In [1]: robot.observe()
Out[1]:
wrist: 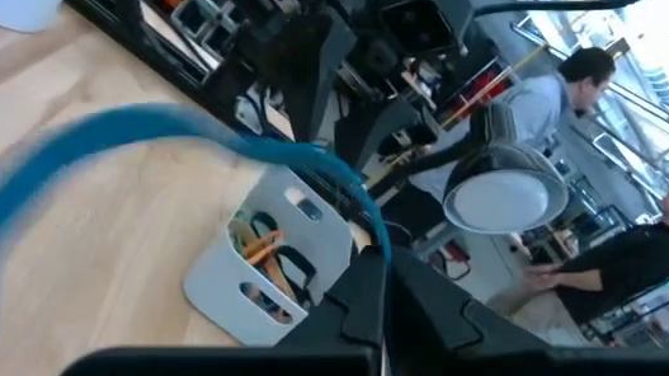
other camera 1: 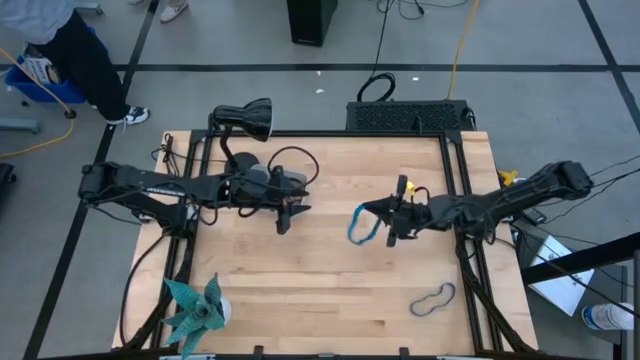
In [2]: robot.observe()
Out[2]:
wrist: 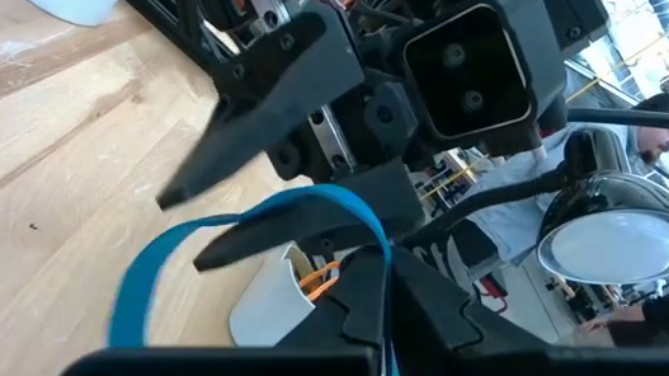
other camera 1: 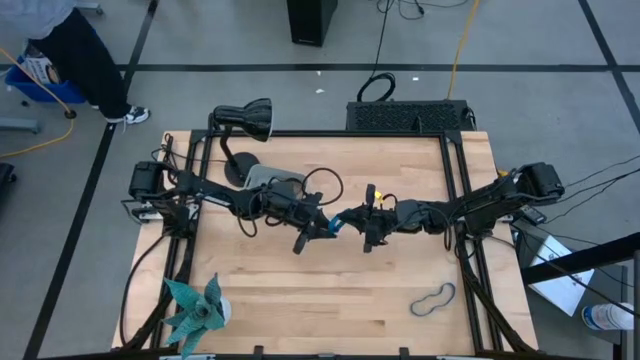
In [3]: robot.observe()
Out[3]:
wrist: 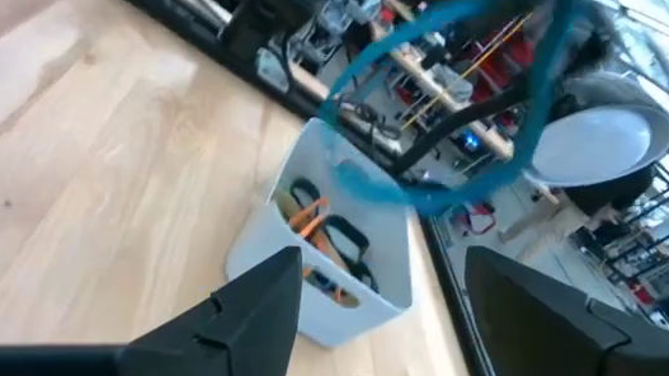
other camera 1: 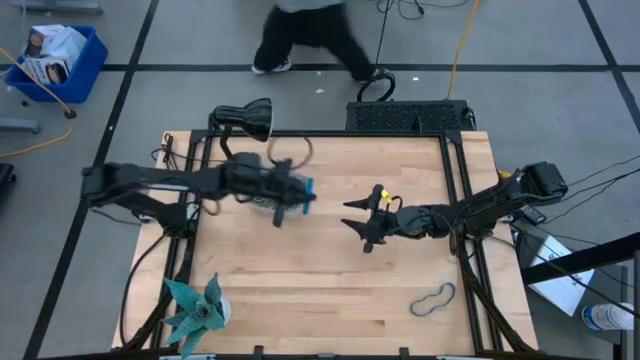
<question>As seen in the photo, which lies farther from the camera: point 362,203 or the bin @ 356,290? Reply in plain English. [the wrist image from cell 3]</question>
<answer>That would be point 362,203.</answer>
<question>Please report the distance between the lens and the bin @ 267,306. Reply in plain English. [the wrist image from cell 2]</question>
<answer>It's about 28.7 centimetres away.</answer>
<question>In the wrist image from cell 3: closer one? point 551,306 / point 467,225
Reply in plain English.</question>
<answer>Point 551,306 is the nearer one.</answer>
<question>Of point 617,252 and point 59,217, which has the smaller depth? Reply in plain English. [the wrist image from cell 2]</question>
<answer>Should be point 59,217.</answer>
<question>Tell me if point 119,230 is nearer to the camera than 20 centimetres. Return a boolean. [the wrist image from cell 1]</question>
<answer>false</answer>
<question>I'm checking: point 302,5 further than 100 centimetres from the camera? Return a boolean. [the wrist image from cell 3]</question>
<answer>false</answer>
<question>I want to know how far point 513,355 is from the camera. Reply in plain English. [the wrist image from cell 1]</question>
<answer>Depth: 4.1 centimetres.</answer>
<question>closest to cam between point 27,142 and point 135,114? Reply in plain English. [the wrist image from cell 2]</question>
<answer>It's point 27,142.</answer>
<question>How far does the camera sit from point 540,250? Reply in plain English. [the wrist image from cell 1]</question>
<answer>Estimated at 562.1 centimetres.</answer>
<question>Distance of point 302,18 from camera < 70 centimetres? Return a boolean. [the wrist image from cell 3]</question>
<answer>true</answer>
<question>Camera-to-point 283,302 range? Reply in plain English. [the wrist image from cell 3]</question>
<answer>It's roughly 8.6 centimetres from the lens.</answer>
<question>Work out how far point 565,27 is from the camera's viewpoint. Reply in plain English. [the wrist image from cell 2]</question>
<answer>Close to 18.6 centimetres.</answer>
